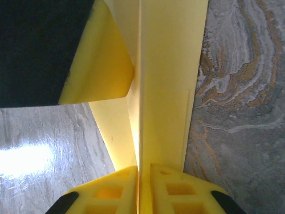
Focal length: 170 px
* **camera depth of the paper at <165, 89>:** 9.6 cm.
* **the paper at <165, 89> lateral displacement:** Right 1.1 cm.
